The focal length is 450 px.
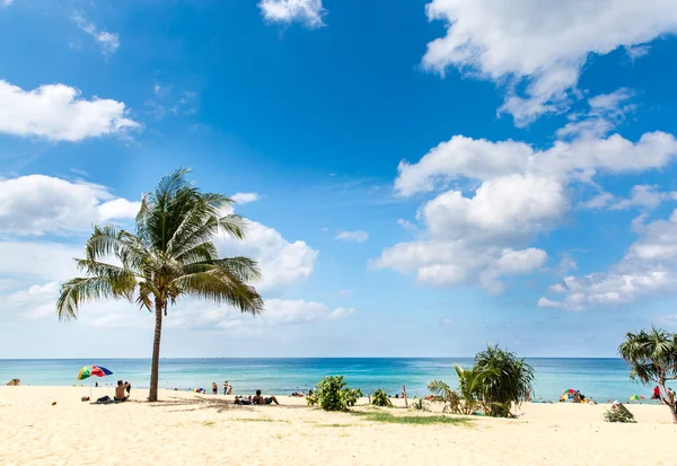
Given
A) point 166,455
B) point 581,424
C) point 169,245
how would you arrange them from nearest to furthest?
point 166,455
point 581,424
point 169,245

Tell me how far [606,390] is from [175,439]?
196 feet

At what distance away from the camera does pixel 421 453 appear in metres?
9.45

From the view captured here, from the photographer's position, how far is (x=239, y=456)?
8.81 meters

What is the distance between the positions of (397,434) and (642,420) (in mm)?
19736

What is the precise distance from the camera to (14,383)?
35750 millimetres

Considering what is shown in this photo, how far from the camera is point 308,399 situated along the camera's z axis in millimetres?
18281

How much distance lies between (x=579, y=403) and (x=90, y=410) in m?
35.2

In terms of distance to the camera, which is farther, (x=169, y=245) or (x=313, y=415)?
(x=169, y=245)

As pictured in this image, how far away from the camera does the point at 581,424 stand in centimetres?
1469

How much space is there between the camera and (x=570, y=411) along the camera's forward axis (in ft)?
95.1

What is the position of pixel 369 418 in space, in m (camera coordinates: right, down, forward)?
(1.02, 6.08, 14.71)

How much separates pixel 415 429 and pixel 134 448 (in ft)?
23.4

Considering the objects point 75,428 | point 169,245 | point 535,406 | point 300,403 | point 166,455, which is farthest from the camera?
point 535,406

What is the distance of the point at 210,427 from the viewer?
12000 mm

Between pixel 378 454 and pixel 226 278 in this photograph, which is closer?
pixel 378 454

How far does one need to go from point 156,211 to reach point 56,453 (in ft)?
38.3

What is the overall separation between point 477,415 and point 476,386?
1.02 metres

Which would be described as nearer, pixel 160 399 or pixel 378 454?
pixel 378 454

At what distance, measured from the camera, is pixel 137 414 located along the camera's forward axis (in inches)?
549

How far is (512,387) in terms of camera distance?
1698 cm

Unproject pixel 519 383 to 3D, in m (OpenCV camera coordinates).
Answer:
(6.92, 5.73, 17.11)

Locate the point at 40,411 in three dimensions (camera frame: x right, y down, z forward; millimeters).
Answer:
(-9456, 5649, 14195)
